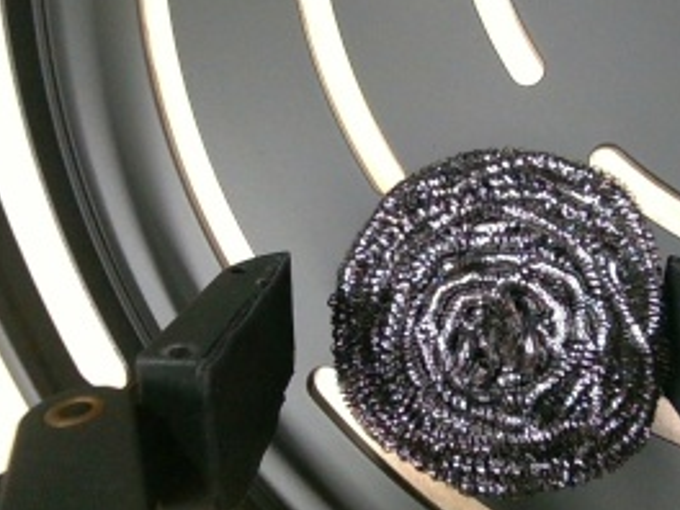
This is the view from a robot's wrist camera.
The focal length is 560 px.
camera range to the round steel-wool scourer at (498, 318) - 8 centimeters
excess range of the spot at pixel (323, 364) relative to the spot at pixel (37, 423) - 7 centimeters
the tray floor at (647, 3) camera range - 12 centimeters
the spot at pixel (261, 88) camera depth - 14 centimeters
depth of the spot at pixel (446, 86) - 13 centimeters
the spot at pixel (109, 431) distance to camera - 7 centimeters
